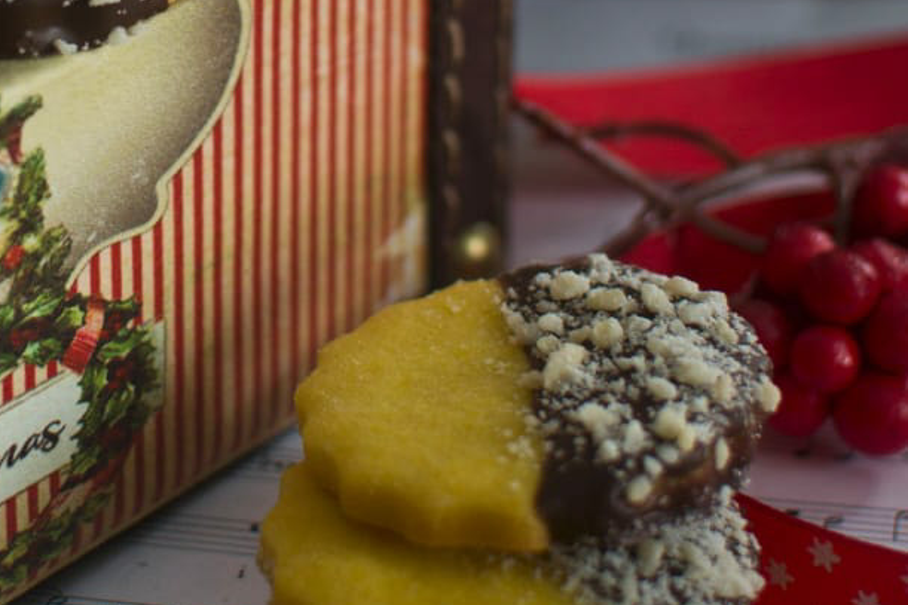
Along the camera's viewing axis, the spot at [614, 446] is 383 mm out.
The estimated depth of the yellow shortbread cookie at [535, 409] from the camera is 392 mm.
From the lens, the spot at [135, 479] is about 426 mm away.
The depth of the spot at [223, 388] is 436 mm.
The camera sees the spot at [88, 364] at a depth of 413 mm.
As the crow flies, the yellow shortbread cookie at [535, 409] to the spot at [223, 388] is 54 mm.
